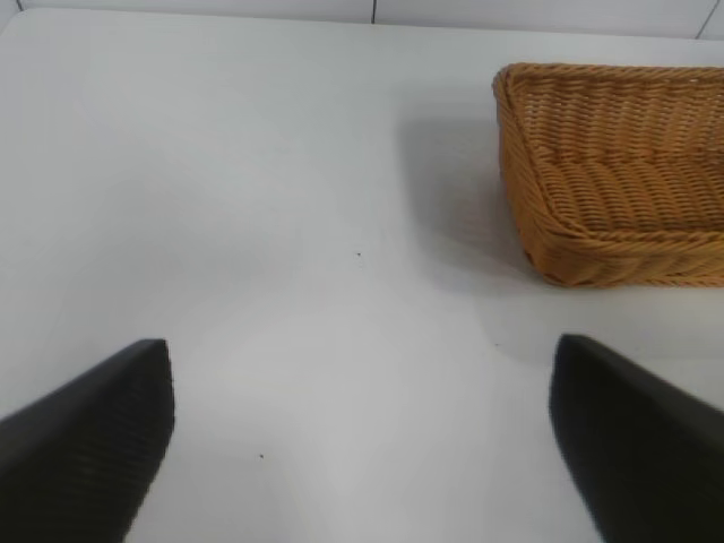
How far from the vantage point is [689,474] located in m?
0.078

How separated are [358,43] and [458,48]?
112mm

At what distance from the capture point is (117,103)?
1.787 ft

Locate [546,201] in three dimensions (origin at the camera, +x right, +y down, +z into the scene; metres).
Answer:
(0.116, -0.035, 0.382)

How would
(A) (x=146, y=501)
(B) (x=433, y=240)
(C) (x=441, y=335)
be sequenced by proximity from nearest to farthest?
(A) (x=146, y=501), (C) (x=441, y=335), (B) (x=433, y=240)

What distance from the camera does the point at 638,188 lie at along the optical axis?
507 mm

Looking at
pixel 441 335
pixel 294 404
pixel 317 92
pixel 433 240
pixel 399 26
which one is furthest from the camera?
pixel 399 26

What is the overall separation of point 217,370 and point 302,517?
0.354 ft

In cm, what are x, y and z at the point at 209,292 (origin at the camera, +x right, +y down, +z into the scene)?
(-11.4, 2.6, 42.0)

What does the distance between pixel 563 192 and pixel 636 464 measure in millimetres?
430

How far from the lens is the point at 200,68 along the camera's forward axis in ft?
1.934

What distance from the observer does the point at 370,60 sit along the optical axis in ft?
2.046

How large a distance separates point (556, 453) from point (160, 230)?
324 millimetres

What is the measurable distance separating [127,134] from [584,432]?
0.502m

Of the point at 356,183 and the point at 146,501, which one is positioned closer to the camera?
the point at 146,501

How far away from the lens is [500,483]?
1.153 ft

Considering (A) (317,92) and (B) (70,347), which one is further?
(A) (317,92)

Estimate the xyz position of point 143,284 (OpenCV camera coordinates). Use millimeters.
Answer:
(-162, 20, 419)

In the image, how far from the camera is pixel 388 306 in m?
0.425

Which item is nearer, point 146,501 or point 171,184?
point 146,501

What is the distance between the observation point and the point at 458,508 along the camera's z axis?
340 millimetres

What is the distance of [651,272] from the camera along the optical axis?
0.412m

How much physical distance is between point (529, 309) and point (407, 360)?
0.343 ft
